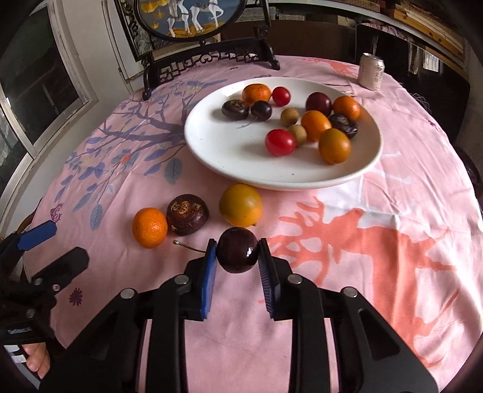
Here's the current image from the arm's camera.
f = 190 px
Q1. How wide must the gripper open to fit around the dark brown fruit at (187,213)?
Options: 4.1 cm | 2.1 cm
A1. 4.1 cm

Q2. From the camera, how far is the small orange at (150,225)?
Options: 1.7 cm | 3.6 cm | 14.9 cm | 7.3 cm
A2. 14.9 cm

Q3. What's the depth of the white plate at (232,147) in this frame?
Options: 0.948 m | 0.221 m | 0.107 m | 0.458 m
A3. 0.221 m

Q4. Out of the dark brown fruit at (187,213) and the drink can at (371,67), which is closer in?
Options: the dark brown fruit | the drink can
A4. the dark brown fruit

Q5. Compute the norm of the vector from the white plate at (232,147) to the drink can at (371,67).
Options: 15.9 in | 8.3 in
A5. 15.9 in

